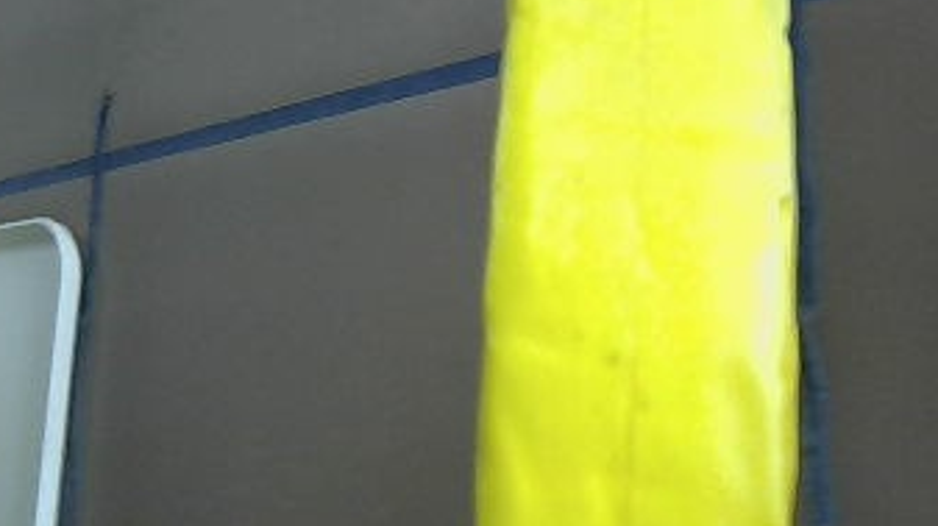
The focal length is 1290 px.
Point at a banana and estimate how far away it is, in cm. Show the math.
Position in the image: (641, 340)
Edge pixels: (491, 240), (792, 247)
Size in pixels = sqrt((792 - 491)^2 + (247 - 240)^2) = 301 px
True size: about 3.1 cm
Distance = focal length * true size / size in pixels = 1290 * 3.1 / 301 = 13.3 cm
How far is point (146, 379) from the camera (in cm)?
61.0
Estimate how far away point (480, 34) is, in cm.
51.0
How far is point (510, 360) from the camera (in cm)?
13.0
